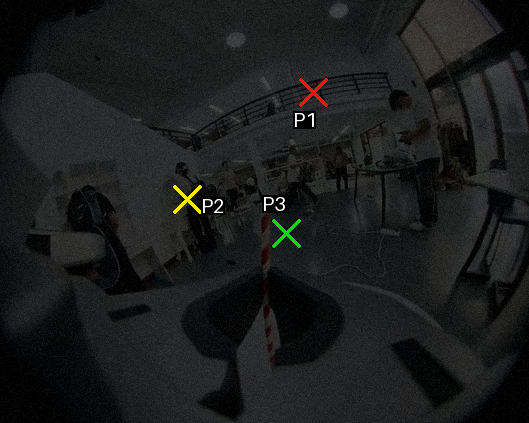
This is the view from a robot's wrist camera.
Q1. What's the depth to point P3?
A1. About 216 centimeters

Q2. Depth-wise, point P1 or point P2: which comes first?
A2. Point P2

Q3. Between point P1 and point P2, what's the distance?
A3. About 466 centimeters

